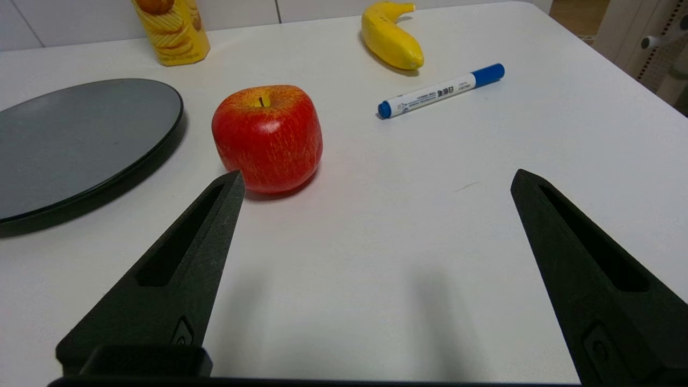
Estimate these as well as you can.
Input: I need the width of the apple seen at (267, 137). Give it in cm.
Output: 7 centimetres
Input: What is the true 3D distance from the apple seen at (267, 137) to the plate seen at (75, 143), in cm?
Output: 22 centimetres
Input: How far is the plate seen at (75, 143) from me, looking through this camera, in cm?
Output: 32 centimetres
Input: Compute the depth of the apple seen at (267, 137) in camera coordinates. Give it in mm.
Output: 224 millimetres
